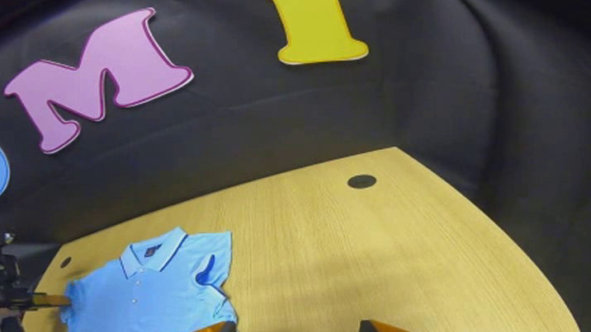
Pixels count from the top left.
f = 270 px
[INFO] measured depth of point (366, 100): 60 centimeters.
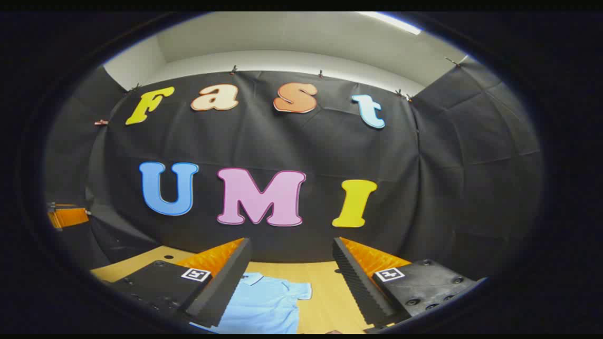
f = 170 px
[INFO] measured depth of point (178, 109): 58 centimeters.
